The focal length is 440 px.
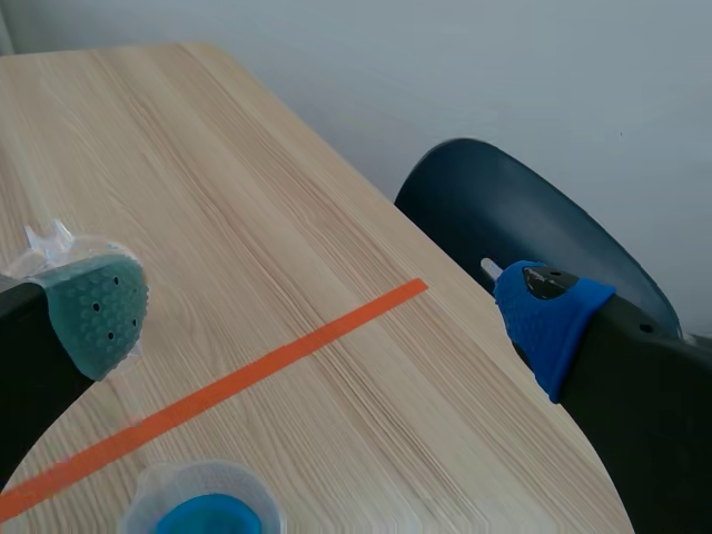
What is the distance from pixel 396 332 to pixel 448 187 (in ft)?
0.919

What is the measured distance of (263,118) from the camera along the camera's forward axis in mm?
685

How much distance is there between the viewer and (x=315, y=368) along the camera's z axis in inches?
16.39

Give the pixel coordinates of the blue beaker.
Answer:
(199, 514)

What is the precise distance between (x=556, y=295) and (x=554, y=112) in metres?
1.066

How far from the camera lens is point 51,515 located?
30.1 centimetres

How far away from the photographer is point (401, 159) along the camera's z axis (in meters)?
1.163

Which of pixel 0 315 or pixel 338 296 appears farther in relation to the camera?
pixel 338 296

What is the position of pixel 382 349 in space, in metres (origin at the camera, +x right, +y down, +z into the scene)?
(0.020, 0.087, 0.446)

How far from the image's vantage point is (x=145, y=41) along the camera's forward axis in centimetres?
106.8

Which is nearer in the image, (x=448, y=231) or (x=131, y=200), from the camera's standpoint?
(x=131, y=200)

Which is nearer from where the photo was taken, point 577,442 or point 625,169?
point 577,442

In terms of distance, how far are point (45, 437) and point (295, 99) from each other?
943mm

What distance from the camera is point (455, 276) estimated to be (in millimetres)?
537

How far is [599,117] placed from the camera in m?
0.999

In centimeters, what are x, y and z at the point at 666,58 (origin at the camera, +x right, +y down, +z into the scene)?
(63.2, -42.9, 89.2)

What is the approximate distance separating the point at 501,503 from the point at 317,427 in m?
0.169

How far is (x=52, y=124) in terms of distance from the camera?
578 millimetres
